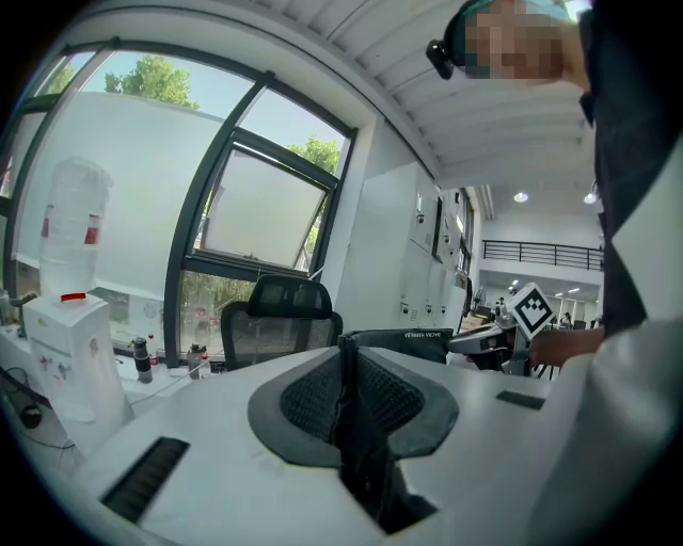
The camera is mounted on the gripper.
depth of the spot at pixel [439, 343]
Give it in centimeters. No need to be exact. 24 cm
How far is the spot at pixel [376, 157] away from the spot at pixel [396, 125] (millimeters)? 573 mm
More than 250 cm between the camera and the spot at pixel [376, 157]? Nope
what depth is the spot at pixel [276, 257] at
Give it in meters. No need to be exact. 1.23 m
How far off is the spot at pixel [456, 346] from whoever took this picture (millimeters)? 233 mm
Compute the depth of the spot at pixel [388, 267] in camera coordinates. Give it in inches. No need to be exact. 30 in
